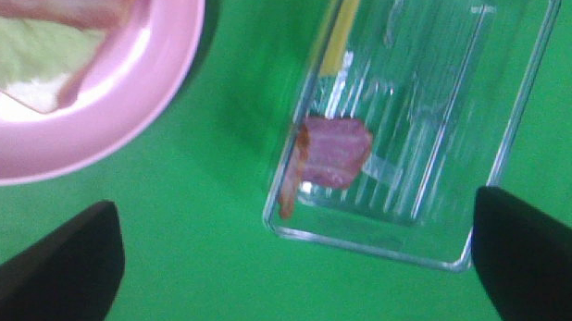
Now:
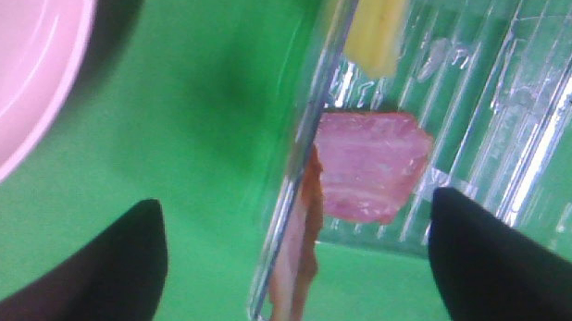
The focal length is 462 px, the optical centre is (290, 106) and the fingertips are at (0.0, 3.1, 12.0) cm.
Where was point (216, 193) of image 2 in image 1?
[239, 166]
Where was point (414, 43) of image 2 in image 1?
[360, 78]
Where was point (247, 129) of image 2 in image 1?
[261, 126]
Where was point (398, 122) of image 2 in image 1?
[351, 124]
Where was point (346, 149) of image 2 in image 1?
[321, 140]
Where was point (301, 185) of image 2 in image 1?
[297, 139]
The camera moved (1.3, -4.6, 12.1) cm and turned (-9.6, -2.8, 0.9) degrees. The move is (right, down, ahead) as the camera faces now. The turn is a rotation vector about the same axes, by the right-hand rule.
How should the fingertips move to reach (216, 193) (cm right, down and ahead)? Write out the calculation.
In image 1: (239, 166)
Lens distortion: small
With the camera's turn undone = (239, 166) rotated by (9.6, 2.8, -0.9) degrees = (262, 89)
Disparity in y = 89 - 193 = -104 px
Pixels from centre = 89 - 106 = -17 px
Depth = (focal length · move down - pixels from centre · move ahead) / disparity = (462 · (-4.6) - (-17) · 12.1) / (-104) = (-2125.2 - (-205.7)) / (-104) = -1919.5 / (-104) = 18.5 cm
Right of the camera = (x - centre x) · depth / focal length = (216 - 290) · 18.5 / 462 = -3.0 cm
Down from the camera = (y - centre y) · depth / focal length = (193 - 106) · 18.5 / 462 = 3.5 cm
Offset = (right, down, depth) - fingertips = (-3.0, 3.5, 18.5) - (0.0, 3.1, 12.0) = (-3.0, 0.4, 6.5) cm
Would the fingertips close on that exact spot? no
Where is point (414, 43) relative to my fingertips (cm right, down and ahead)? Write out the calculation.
In image 1: (360, 78)
Lens distortion: small
With the camera's turn undone = (360, 78) rotated by (9.6, 2.8, -0.9) degrees = (384, -3)
Disparity in y = -3 - 43 = -46 px
Pixels from centre = -3 - 106 = -109 px
Depth = (focal length · move down - pixels from centre · move ahead) / disparity = (462 · (-4.6) - (-109) · 12.1) / (-46) = (-2125.2 - (-1318.9)) / (-46) = -806.3 / (-46) = 17.5 cm
Right of the camera = (x - centre x) · depth / focal length = (414 - 290) · 17.5 / 462 = 4.7 cm
Down from the camera = (y - centre y) · depth / focal length = (43 - 106) · 17.5 / 462 = -2.4 cm
Offset = (right, down, depth) - fingertips = (4.7, -2.4, 17.5) - (0.0, 3.1, 12.0) = (4.7, -5.5, 5.5) cm
Would the fingertips close on that exact spot? no
